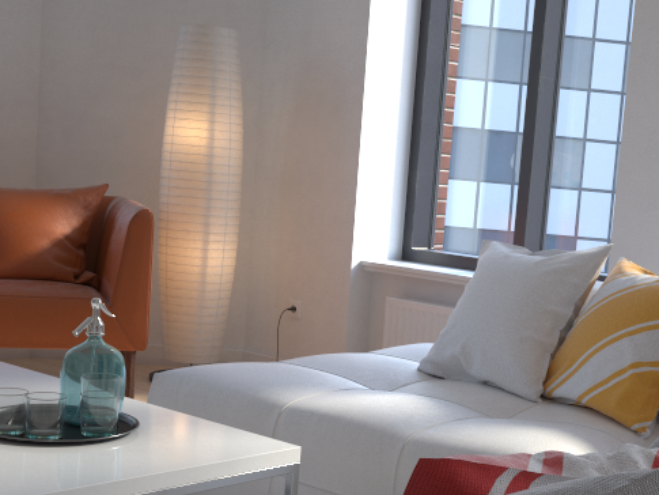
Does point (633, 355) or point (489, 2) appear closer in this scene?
point (633, 355)

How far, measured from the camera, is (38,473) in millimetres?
2158

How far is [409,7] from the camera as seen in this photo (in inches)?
216

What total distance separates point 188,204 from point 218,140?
0.98ft

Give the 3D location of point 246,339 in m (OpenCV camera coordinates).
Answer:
(-0.39, 0.44, 5.84)

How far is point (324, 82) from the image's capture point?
5482 mm

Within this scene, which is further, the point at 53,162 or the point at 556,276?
the point at 53,162

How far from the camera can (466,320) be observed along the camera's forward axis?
3.45 metres

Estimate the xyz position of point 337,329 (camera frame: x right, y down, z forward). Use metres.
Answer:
(0.04, 0.37, 5.43)

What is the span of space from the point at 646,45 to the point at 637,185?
1.67ft

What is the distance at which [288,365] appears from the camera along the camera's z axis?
355 centimetres

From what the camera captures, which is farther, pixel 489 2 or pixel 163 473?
pixel 489 2

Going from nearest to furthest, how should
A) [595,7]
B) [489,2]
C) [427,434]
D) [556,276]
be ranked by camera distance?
[427,434], [556,276], [595,7], [489,2]

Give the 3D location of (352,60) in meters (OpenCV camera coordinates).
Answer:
(0.11, -0.81, 5.36)

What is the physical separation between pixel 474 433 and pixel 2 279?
2.53 m

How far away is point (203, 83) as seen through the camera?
207 inches

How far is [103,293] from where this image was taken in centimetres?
477

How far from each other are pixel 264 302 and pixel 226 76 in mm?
1095

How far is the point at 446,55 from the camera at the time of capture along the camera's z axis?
5.59m

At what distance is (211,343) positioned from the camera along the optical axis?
17.7 ft

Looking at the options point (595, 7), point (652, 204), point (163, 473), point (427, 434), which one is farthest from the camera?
point (595, 7)

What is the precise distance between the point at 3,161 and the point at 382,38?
1788 millimetres

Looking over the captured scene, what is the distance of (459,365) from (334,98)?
2.23 metres
